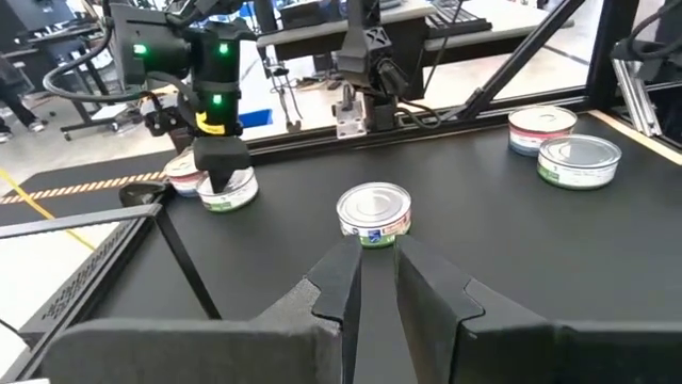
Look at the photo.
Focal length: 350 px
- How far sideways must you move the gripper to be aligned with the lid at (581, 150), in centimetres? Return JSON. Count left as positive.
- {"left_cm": -28.3}
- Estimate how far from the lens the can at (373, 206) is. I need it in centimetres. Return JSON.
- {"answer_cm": 40.0}
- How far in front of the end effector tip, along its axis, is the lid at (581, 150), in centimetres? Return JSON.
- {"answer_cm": 32.2}
